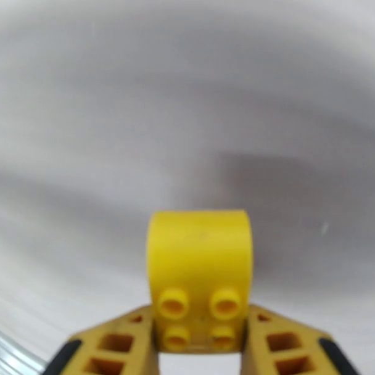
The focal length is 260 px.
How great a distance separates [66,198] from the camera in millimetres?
150

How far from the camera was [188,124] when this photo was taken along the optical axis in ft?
0.455

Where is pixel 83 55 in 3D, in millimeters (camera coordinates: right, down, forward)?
(-72, -89, 146)

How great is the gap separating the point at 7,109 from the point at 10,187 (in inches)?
2.44

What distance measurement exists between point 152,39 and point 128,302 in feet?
0.539

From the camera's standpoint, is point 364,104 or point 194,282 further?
point 364,104

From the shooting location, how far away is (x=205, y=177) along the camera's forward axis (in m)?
0.139

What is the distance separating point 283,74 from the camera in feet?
0.429

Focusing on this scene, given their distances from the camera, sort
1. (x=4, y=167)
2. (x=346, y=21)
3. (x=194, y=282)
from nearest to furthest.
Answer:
1. (x=194, y=282)
2. (x=346, y=21)
3. (x=4, y=167)

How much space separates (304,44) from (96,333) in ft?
0.584

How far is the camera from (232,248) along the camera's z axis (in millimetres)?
71

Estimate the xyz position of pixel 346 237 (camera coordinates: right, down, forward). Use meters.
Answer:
(0.094, 0.030, 0.129)

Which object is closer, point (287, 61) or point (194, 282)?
point (194, 282)

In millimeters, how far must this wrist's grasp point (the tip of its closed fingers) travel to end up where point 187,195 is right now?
68

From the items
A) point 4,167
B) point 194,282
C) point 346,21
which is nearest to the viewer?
point 194,282

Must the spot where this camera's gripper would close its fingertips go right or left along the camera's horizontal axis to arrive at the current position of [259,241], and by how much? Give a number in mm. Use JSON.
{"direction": "right", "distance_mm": 32}

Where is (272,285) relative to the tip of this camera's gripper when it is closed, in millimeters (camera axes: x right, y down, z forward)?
(41, 7, 46)

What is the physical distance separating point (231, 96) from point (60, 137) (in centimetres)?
10.9

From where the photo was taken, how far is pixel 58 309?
155 mm

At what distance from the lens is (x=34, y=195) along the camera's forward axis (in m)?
0.153

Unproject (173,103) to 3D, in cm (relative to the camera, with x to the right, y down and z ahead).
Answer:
(-0.8, -4.7, 13.9)

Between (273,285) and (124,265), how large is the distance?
8.8cm

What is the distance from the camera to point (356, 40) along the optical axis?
122 mm

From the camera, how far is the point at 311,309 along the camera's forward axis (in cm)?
13.3

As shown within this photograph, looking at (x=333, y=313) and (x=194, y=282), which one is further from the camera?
(x=333, y=313)

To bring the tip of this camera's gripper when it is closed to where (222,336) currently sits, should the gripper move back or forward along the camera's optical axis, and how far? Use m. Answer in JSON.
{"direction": "back", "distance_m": 0.019}

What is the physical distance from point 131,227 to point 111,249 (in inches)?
0.77
